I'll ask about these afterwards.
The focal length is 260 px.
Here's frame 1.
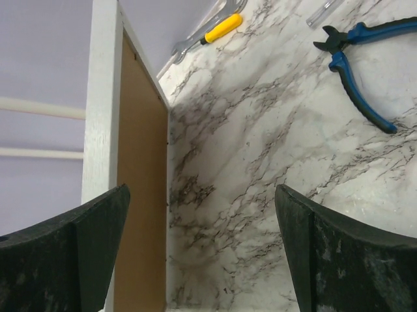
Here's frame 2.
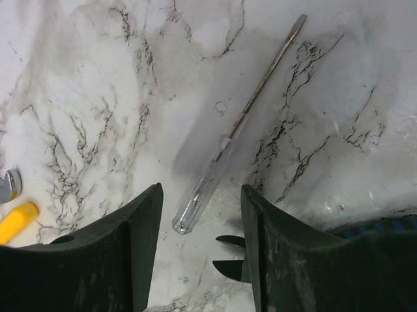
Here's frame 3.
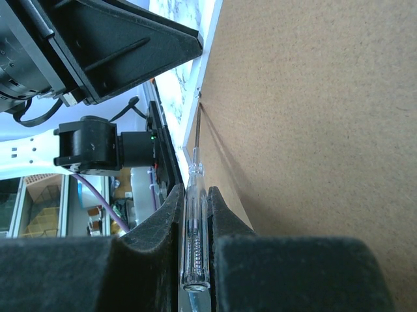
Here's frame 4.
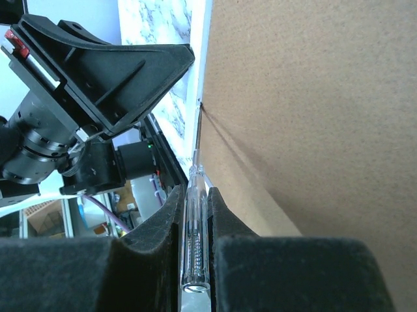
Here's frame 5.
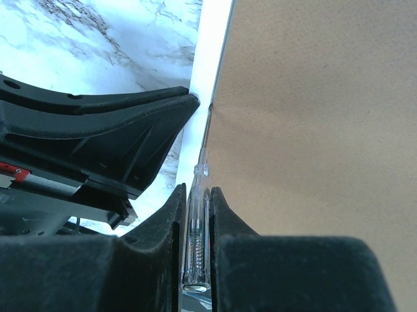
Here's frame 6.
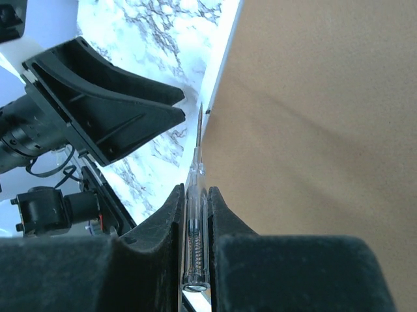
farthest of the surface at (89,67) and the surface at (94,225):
surface at (94,225)
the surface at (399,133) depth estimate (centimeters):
16
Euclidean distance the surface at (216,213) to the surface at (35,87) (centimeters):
19
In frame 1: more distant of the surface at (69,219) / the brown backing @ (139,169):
brown backing @ (139,169)
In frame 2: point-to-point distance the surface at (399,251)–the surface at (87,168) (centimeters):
19
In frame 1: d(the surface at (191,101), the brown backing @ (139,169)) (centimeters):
24
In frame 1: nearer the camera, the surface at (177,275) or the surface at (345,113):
surface at (345,113)
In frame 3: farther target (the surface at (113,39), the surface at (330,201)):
surface at (113,39)
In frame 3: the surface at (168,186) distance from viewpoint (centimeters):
38
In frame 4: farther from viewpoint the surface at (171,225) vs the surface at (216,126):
surface at (216,126)
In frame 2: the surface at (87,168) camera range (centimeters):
19
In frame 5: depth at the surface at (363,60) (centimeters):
16
